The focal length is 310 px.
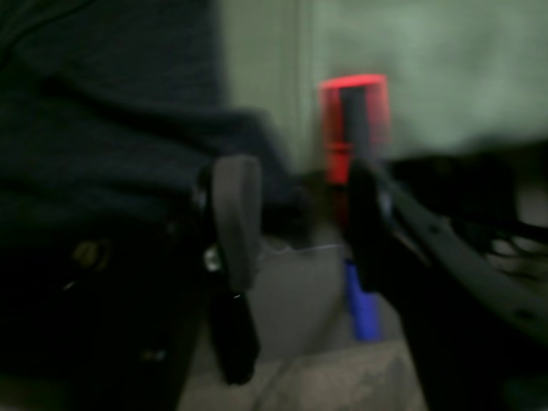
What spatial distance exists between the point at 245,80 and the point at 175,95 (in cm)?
4.0

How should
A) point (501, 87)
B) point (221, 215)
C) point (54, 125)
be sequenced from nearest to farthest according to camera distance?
point (221, 215) < point (501, 87) < point (54, 125)

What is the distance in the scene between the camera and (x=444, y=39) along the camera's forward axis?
0.157m

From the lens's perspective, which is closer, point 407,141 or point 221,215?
point 221,215

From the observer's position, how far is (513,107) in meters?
0.153

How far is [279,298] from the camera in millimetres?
924

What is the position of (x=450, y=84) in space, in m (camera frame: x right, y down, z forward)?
(0.093, -0.064, 0.158)

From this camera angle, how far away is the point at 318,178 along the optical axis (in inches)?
6.99

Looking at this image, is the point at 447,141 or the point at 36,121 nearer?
the point at 447,141

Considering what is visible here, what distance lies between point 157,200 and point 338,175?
0.108m

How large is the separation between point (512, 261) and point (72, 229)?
3.336ft

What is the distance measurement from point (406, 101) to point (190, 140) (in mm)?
121

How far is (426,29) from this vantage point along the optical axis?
0.158 m

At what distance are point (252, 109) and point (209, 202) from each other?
4.26 inches

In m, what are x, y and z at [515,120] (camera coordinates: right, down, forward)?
(0.128, -0.045, 0.154)

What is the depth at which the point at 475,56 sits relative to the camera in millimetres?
155

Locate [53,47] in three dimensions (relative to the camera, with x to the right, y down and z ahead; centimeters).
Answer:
(-12.4, -9.0, 18.7)

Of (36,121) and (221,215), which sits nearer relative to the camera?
(221,215)

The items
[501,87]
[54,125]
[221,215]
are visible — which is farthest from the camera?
[54,125]

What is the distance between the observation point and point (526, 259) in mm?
813

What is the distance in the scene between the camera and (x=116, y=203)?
193 millimetres

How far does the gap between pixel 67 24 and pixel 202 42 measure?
77mm

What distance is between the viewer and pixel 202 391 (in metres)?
0.961
